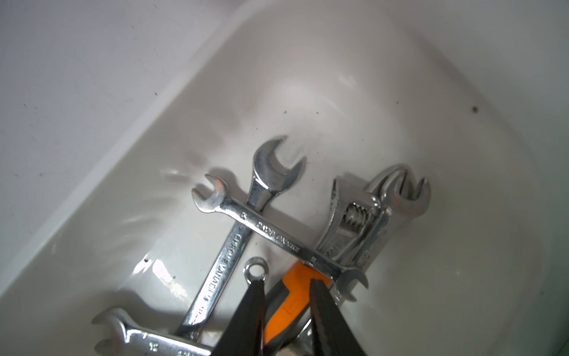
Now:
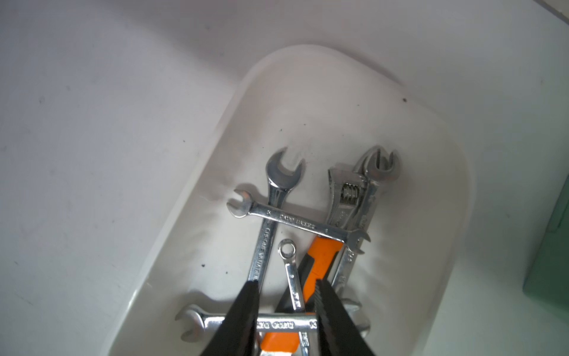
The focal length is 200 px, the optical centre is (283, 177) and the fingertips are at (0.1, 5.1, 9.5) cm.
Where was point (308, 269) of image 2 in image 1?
[278, 302]
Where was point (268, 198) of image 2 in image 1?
[248, 195]
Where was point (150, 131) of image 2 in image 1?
[115, 72]
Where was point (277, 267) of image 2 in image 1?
[239, 288]
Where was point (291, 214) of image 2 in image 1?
[272, 226]
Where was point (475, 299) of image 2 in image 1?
out of view
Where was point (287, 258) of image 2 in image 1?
[253, 283]
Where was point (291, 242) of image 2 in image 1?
[263, 264]
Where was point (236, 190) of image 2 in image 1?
[207, 175]
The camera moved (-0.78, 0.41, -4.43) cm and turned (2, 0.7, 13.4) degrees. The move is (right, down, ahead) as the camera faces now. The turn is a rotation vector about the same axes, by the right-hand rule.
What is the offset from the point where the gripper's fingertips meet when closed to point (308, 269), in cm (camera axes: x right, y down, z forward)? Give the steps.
Match in image 1: (278, 302)
Lens distortion: small
Corrected for the turn = (278, 302) rotated by (-2, -0.7, -13.4) degrees = (306, 310)
Disparity in y = 310 - 269 = 41 px
Pixels from centre = 310 - 177 = 133 px
Depth = (focal length * move down - pixels from centre * move ahead) / disparity = (200 * 0.41 - 133 * (-4.43)) / 41 = (82 - (-589.19)) / 41 = 671.19 / 41 = 16.4 cm
Right of the camera: about 2.1 cm
Down from the camera: about 7.1 cm
From the fingertips = (right, down, depth) - fingertips = (2.1, 7.1, 16.4) - (0.1, 5.1, 9.5) = (2.0, 2.0, 6.9) cm
Between the fingers? no
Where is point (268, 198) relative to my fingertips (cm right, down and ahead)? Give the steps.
Match in image 1: (248, 195)
Lens distortion: small
Corrected for the turn = (248, 195) rotated by (-2, -0.7, -13.4) degrees = (251, 210)
Disparity in x = 251 - 268 = -17 px
Pixels from centre = 251 - 283 = -32 px
Depth = (focal length * move right - pixels from centre * move ahead) / disparity = (200 * (-0.78) - (-32) * (-4.43)) / (-17) = (-156 - 141.76) / (-17) = -297.76 / (-17) = 17.5 cm
Right of the camera = (x - centre x) * depth / focal length = (268 - 283) * 17.5 / 200 = -1.3 cm
Down from the camera = (y - centre y) * depth / focal length = (198 - 177) * 17.5 / 200 = 1.8 cm
From the fingertips = (right, down, depth) - fingertips = (-1.3, 1.8, 17.5) - (0.1, 5.1, 9.5) = (-1.4, -3.3, 8.0) cm
Between the fingers? no
